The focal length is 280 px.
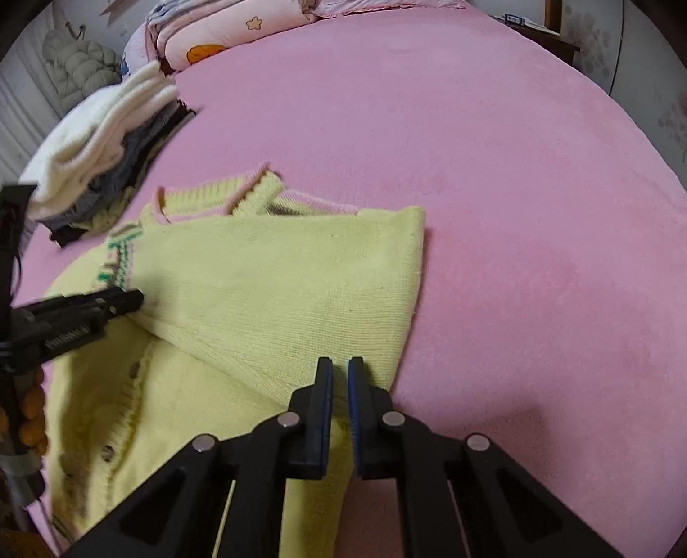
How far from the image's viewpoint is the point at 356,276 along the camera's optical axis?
14.1 cm

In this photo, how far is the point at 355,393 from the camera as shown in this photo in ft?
0.291

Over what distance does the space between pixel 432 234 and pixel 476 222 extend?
1.16 inches

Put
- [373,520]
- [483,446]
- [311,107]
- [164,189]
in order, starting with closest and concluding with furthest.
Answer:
[483,446] → [373,520] → [164,189] → [311,107]

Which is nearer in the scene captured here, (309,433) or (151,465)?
(309,433)

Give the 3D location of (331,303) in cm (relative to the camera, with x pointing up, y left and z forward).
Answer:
(-1.2, 0.6, 13.6)

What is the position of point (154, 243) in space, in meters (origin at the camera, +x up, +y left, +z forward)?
(0.032, 0.158, 0.192)

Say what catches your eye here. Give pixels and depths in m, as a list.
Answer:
- pink bed [497, 163]: 0.170 m
- yellow sweater [259, 280]: 0.152 m

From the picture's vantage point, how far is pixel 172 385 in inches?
5.10

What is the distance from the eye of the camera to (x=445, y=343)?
0.392 feet

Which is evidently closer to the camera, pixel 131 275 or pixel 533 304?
pixel 533 304

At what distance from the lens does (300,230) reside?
0.539ft

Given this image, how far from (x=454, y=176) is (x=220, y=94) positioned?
440 millimetres

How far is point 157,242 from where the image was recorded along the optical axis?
7.54 inches

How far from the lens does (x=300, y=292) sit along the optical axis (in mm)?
143

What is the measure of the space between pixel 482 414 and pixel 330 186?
0.540ft

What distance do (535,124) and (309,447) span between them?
311 millimetres

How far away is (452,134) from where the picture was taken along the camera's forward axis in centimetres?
19.5
